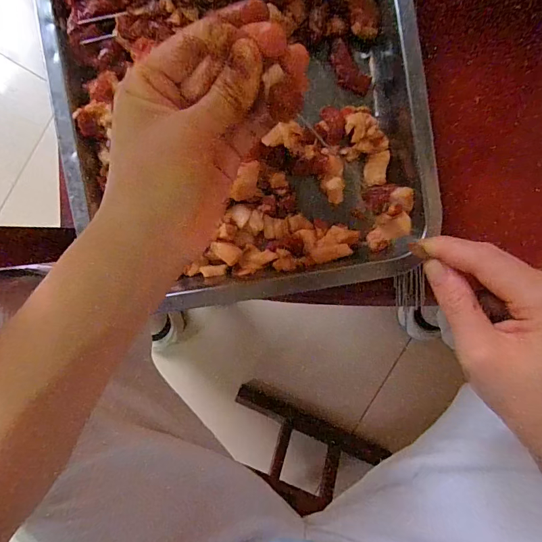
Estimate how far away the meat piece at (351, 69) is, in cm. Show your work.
Edges: (331, 44), (366, 93)
True size ≈ 4.8 cm
Size in the image = √((366 − 331)² + (93 − 44)²) = 60 px
Focal length ≈ 390 px
Depth = focal length × true size ÷ size in the image = 390 × 4.8 ÷ 60 = 31.2 cm
